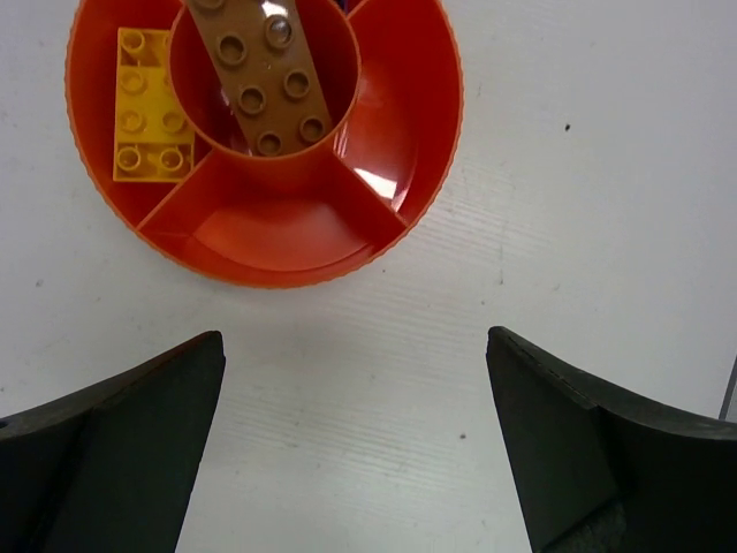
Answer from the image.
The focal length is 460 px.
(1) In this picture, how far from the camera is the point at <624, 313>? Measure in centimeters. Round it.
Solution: I'd estimate 30 centimeters.
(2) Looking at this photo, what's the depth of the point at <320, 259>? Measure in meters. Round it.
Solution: The point at <320, 259> sits about 0.25 meters away.
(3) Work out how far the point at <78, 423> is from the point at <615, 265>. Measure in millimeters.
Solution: It's about 302 millimeters.
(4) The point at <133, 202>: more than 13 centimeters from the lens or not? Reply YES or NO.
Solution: YES
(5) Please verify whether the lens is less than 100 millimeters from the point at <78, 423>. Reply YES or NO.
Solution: YES
